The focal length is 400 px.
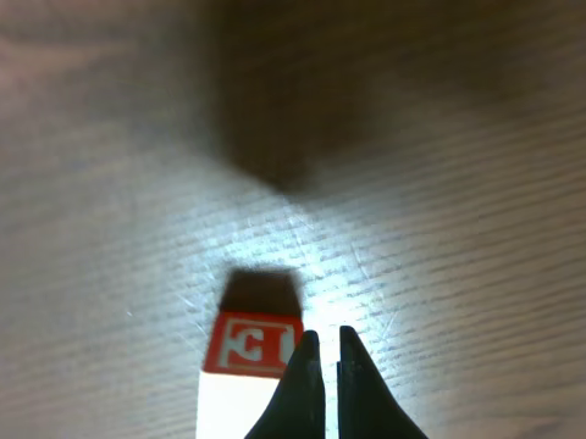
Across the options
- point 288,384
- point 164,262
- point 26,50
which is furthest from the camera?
point 164,262

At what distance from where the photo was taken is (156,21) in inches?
4.25

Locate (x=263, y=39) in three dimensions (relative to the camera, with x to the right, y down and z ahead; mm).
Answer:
(-8, -50, 109)

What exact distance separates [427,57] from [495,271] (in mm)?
77

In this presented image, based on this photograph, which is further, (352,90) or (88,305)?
(88,305)

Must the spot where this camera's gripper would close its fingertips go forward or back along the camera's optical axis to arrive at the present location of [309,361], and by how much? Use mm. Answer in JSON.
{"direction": "back", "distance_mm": 18}

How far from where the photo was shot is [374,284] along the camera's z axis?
0.451ft

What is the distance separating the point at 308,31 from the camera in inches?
4.28

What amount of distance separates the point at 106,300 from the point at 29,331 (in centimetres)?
3.0

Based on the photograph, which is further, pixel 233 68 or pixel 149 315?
pixel 149 315

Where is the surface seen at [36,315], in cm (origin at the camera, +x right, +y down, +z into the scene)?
(-8.7, 3.3, 14.0)

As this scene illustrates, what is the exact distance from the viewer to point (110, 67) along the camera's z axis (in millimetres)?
112

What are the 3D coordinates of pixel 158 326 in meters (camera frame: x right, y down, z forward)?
(-0.047, 0.038, 0.143)

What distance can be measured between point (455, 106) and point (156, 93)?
88mm

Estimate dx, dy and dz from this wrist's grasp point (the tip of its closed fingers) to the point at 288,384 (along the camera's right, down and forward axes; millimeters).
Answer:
(-7, -6, -26)

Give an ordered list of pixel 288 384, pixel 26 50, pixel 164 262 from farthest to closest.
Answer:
pixel 164 262 > pixel 26 50 > pixel 288 384

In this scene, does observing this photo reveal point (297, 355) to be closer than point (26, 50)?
Yes

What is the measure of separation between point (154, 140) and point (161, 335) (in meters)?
0.07

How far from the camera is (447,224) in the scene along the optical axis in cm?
13.0

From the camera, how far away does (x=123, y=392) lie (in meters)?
0.15

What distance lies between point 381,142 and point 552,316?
0.317 ft

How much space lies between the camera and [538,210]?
12.8 cm

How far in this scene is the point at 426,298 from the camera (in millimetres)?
140

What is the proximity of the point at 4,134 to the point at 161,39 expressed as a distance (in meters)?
0.05

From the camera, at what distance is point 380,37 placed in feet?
0.36

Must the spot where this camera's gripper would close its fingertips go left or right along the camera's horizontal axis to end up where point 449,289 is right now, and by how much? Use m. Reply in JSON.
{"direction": "right", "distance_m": 0.050}

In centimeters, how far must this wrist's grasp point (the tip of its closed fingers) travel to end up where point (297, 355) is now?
1.7
